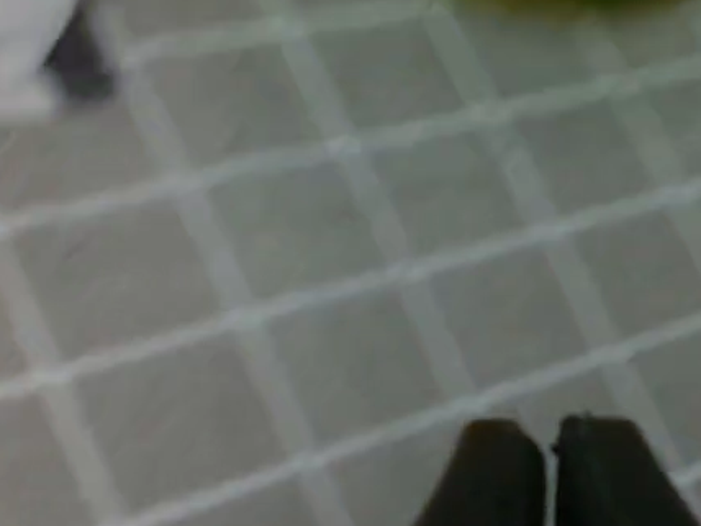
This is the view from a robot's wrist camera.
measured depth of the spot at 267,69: 342 millimeters
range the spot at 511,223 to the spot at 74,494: 116 millimeters
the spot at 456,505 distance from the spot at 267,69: 252 millimeters
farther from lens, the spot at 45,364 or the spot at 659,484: The spot at 45,364
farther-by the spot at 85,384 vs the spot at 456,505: 218 millimeters
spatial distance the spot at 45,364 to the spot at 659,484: 232 millimeters
